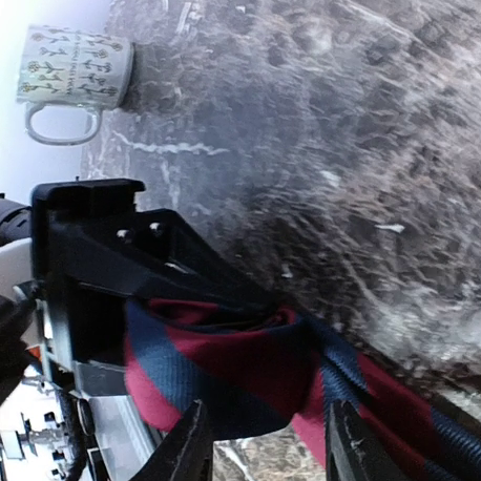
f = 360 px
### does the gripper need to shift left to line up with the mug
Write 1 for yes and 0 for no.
1

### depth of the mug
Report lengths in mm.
290 millimeters

